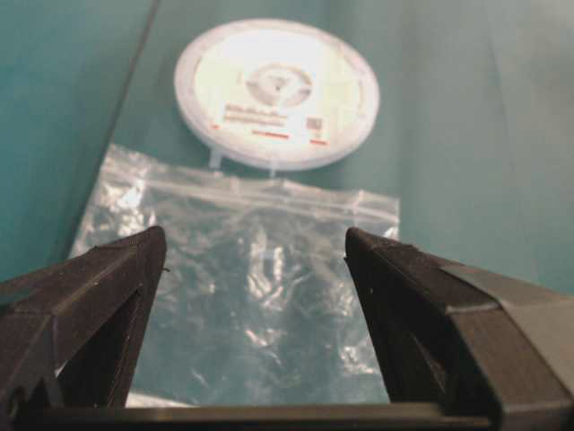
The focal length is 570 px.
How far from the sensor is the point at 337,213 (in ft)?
1.430

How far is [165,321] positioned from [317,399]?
0.108m

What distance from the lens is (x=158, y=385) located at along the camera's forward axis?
0.345 m

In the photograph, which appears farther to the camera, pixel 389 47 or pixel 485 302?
pixel 389 47

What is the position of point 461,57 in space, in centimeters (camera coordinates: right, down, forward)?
(18.4, -15.4, 56.6)

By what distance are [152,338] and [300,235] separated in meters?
0.129

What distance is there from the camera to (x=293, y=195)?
440mm

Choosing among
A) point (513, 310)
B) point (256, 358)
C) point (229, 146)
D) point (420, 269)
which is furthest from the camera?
point (229, 146)

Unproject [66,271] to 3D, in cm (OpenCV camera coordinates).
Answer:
(-3.8, 1.1, 10.3)

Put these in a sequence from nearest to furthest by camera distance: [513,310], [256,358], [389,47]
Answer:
[513,310] < [256,358] < [389,47]

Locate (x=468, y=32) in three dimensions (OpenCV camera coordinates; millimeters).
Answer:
(199, -186, 590)

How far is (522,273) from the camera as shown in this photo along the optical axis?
1.394 feet

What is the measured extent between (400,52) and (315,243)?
0.808 feet

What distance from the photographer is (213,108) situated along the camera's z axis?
47.5 centimetres

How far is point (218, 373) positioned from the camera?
354mm

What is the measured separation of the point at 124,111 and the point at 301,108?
14.9 cm

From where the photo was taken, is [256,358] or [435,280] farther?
[256,358]

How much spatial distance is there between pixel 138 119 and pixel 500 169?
30.7 cm

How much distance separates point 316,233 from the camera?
1.388ft

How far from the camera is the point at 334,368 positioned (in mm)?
365

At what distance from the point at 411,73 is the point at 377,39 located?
54 mm

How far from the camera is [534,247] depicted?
1.446 feet

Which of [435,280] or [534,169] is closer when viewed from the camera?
[435,280]
